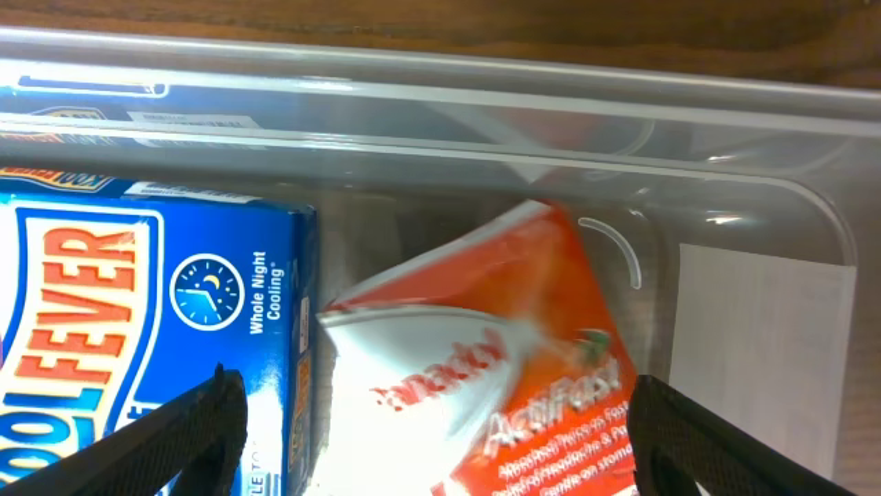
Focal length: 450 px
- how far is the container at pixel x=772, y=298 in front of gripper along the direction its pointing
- 2.4 inches
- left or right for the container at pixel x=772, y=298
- right
